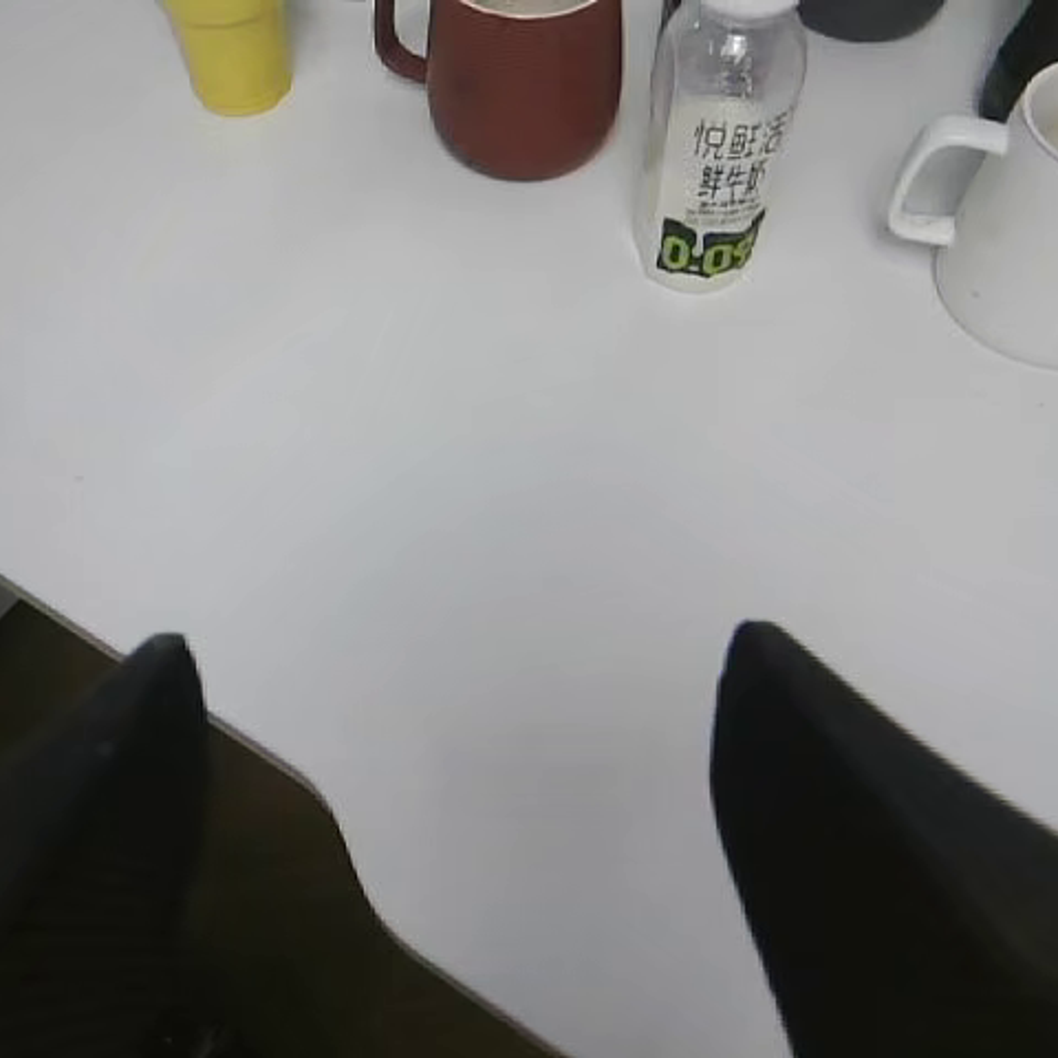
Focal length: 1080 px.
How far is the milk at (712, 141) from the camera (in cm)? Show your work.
Actual size: about 5.3 cm
Edges: (646, 131), (779, 152)
Apparent size = sqrt((779 - 646)^2 + (152 - 131)^2) = 135 px
Distance = focal length * actual size / apparent size = 1080 * 5.3 / 135 = 42.4 cm
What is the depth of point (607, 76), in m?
0.468
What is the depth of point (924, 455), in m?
0.408
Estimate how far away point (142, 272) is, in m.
0.471
